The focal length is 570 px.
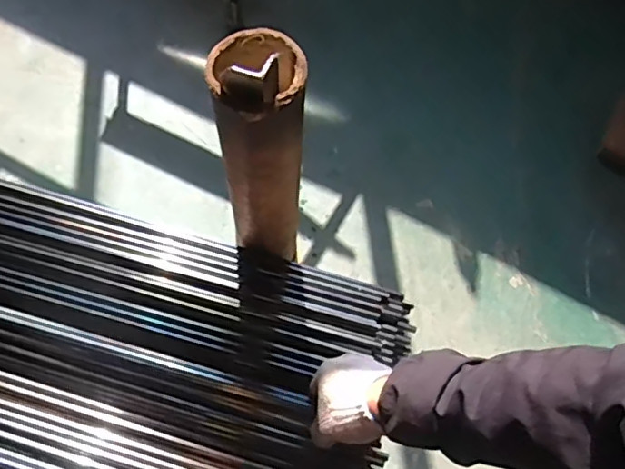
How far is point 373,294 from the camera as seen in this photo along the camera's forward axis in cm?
77.7

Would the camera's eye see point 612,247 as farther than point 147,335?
Yes

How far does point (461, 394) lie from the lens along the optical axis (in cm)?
49.5

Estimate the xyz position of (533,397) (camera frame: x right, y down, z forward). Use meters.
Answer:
(0.171, 0.126, 0.440)

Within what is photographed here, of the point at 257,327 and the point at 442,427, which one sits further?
the point at 257,327

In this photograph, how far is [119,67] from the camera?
1.796m

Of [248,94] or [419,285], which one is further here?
[419,285]

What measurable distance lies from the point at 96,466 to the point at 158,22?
1516 millimetres

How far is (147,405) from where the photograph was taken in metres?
0.700

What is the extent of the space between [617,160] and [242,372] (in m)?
1.577

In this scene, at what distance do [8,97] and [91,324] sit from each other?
1.333 metres

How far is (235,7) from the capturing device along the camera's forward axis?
74.06 inches

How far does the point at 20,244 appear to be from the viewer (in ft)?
2.559

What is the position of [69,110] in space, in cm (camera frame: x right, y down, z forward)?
(-73.8, -37.7, 173.3)

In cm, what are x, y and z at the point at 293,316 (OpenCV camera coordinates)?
(-2.5, 10.9, 75.2)

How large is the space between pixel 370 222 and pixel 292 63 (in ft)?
3.618

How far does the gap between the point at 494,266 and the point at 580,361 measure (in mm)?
1181

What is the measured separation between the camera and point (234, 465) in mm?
684

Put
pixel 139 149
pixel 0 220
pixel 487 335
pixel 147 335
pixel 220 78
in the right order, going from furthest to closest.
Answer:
1. pixel 139 149
2. pixel 487 335
3. pixel 0 220
4. pixel 147 335
5. pixel 220 78

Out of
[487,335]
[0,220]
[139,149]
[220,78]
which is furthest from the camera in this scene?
[139,149]

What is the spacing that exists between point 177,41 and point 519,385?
168.8cm

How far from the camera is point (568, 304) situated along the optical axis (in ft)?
5.011

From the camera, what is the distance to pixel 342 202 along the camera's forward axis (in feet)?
5.427
